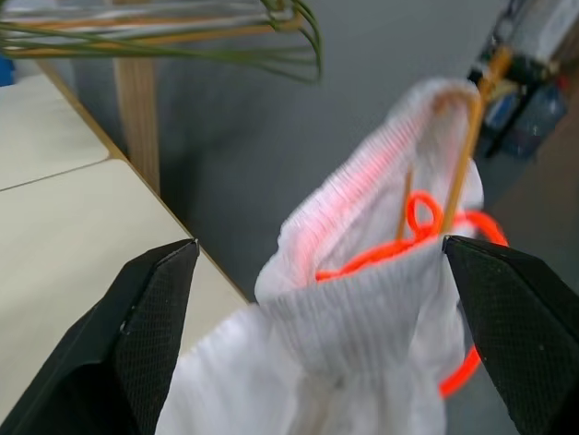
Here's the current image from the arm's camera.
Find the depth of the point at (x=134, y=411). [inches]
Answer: Looks like 2.5in.
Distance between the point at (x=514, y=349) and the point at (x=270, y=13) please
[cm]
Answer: Looks like 41.2cm.
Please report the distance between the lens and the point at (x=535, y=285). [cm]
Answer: I'd estimate 7.1cm.
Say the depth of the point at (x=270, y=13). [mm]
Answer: 396mm or so.
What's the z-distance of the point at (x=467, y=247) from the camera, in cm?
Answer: Close to 9.5cm.
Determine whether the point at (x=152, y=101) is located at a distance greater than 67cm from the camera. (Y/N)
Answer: N
